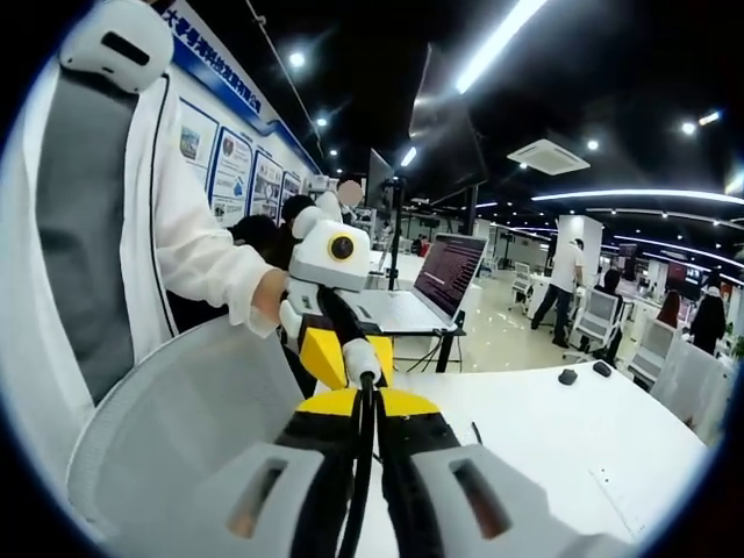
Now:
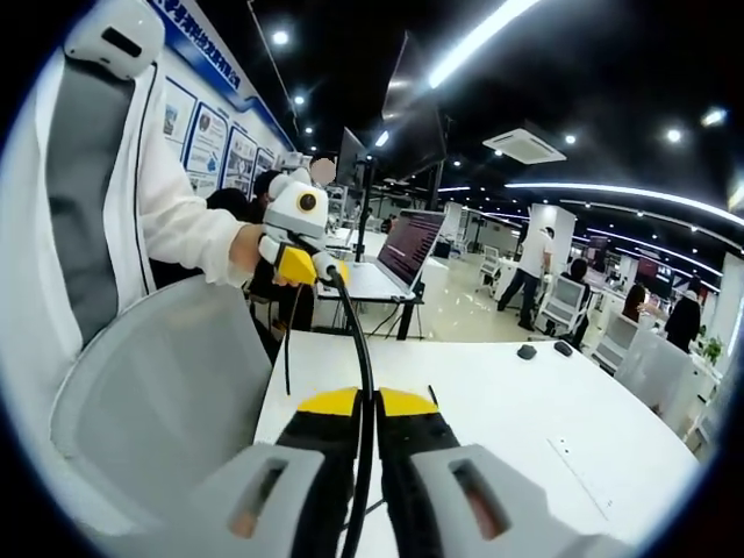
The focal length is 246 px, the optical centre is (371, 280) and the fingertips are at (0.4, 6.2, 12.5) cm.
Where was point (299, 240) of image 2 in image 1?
[333, 297]
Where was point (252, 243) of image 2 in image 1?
[276, 297]
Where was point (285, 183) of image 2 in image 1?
[314, 220]
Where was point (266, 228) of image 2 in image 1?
[290, 284]
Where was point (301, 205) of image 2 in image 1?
[333, 251]
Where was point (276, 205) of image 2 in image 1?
[303, 250]
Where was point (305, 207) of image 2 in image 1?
[338, 254]
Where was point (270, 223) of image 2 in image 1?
[295, 277]
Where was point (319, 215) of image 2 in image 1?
[356, 263]
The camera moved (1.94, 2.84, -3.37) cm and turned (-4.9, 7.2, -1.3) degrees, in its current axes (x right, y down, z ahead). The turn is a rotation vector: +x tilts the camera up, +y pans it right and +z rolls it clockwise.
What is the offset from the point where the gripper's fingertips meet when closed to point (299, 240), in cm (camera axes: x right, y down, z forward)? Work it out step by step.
In image 1: (333, 297)
Lens distortion: too large to triangulate
Depth by eye ≈ 28.8 cm
Right of the camera ≈ -8.8 cm
Down from the camera ≈ -4.9 cm
Offset = (right, down, depth) − fingertips = (-8.8, -4.9, 28.8) − (0.4, 6.2, 12.5) = (-9.2, -11.1, 16.3) cm
Would closing now pinch that exact spot? no
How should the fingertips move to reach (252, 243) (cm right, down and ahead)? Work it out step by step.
In image 1: (276, 297)
Lens distortion: too large to triangulate
Depth by eye ≈ 29.9 cm
Right of the camera ≈ -15.8 cm
Down from the camera ≈ -4.9 cm
Offset = (right, down, depth) − fingertips = (-15.8, -4.9, 29.9) − (0.4, 6.2, 12.5) = (-16.2, -11.1, 17.4) cm
Would closing now pinch that exact spot? no
